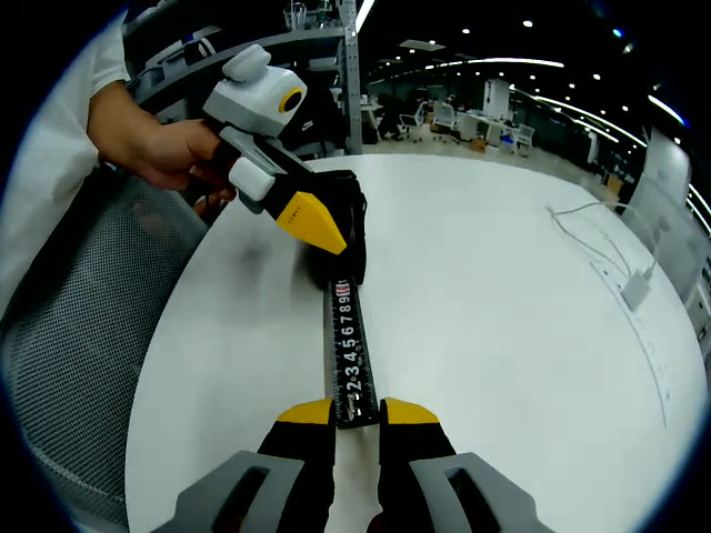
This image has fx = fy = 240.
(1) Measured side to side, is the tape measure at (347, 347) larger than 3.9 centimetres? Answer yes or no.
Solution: No.
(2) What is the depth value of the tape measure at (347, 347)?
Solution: Maybe 13.4 centimetres.
